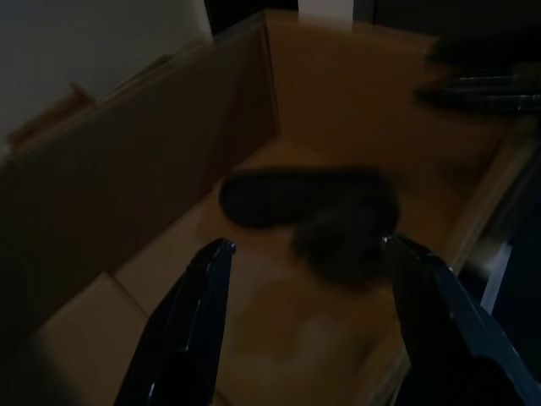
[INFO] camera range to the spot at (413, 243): 4 in.
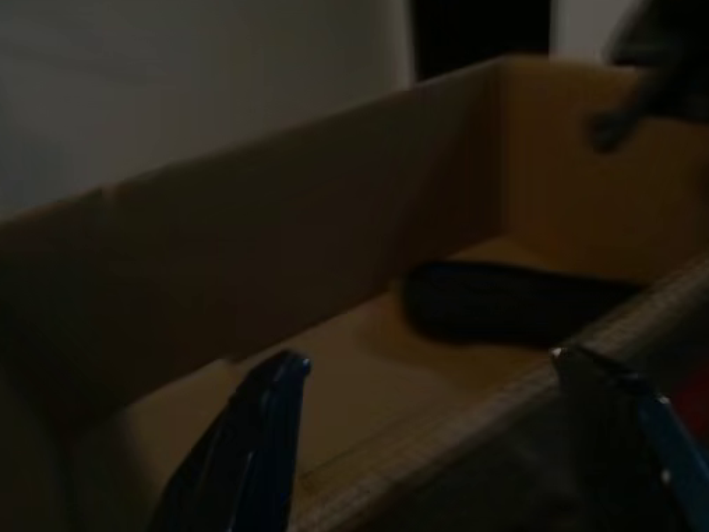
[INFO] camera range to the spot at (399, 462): 5 in.
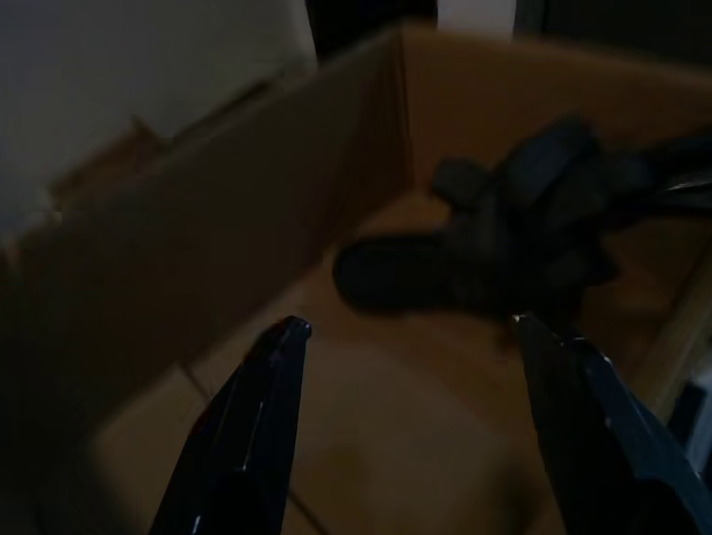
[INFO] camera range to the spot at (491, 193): 12 in.
